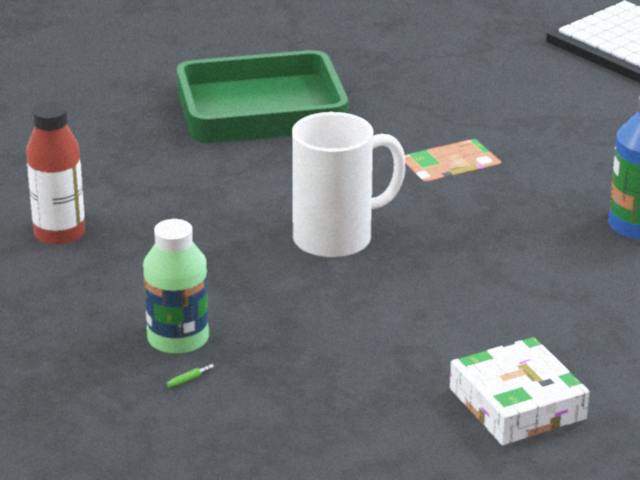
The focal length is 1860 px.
| the tray located at (257, 94) z distance from camera | 1.9 metres |
| distance camera to the card located at (450, 160) | 1.8 metres |
| distant one of the surface at (198, 111), the plug located at (188, 376) | the surface at (198, 111) |
| the mug located at (337, 182) distance from lens | 1.6 metres |
